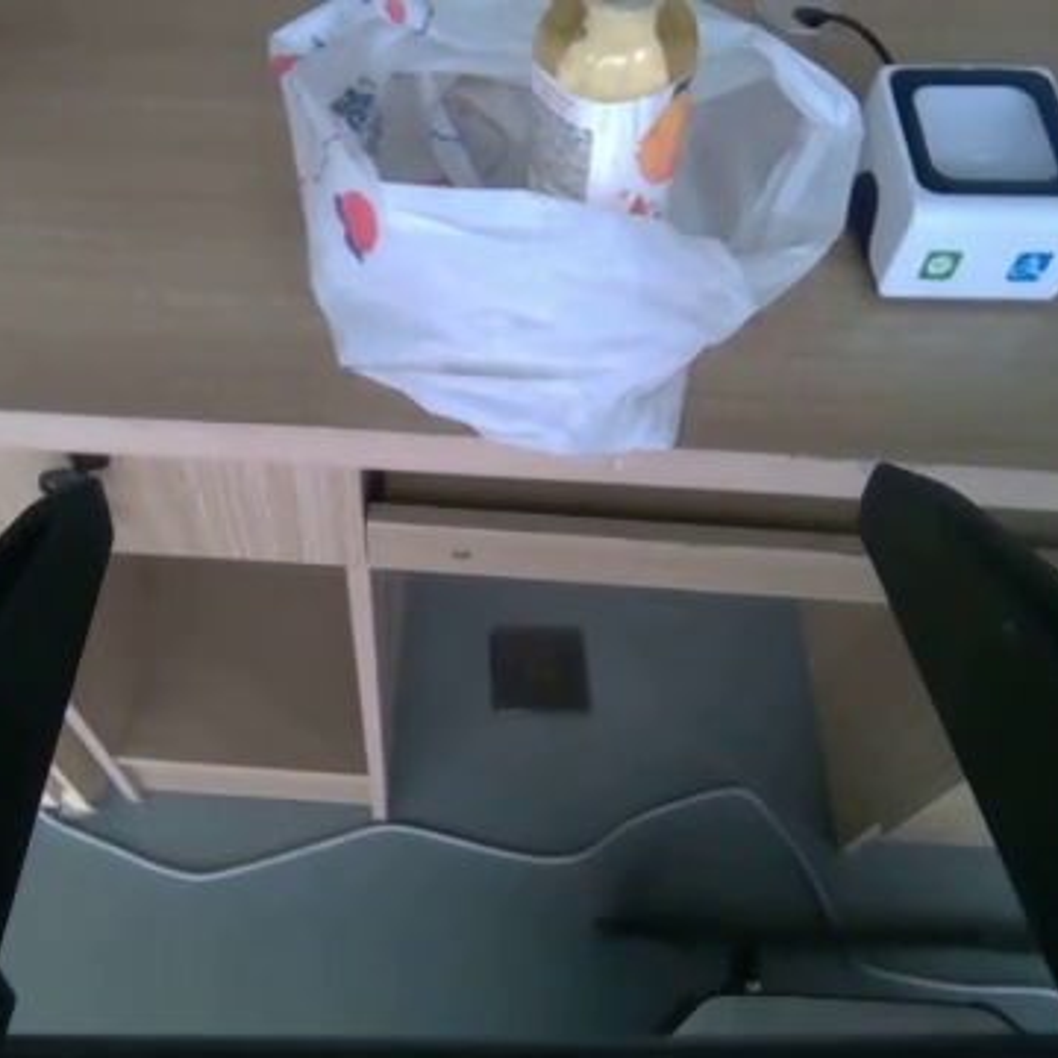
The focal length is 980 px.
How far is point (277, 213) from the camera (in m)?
0.546
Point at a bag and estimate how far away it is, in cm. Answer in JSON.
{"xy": [530, 307], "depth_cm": 40.6}
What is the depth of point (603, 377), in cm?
42.5
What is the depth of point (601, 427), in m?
0.432
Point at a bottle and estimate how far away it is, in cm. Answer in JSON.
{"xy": [615, 45], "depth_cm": 39.1}
